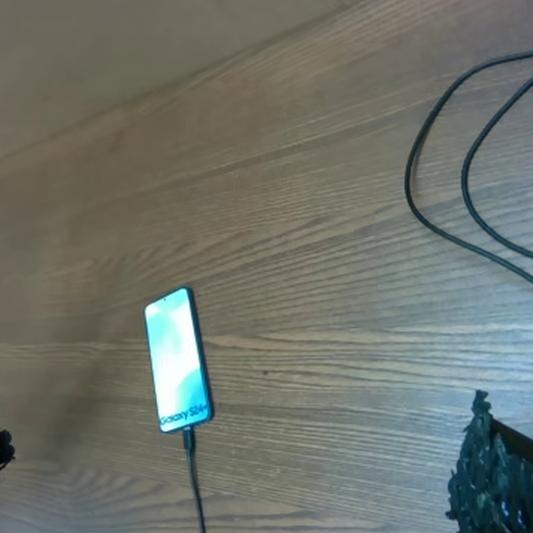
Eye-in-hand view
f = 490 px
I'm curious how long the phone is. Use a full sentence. Judging from the image, the phone is about 6.1 inches long.
